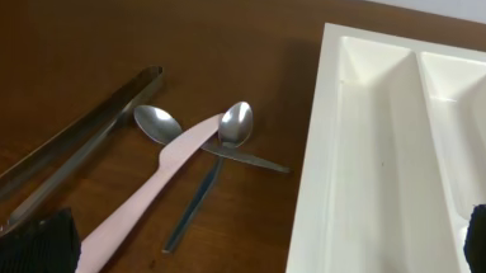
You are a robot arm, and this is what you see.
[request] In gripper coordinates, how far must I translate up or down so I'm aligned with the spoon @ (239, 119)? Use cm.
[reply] Down: 9.9 centimetres.
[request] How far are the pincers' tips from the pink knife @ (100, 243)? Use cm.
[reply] 19.8 centimetres.
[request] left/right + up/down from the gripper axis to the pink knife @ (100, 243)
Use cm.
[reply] Left: 10.6 centimetres and down: 12.5 centimetres.
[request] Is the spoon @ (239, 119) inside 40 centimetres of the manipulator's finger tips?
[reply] Yes.
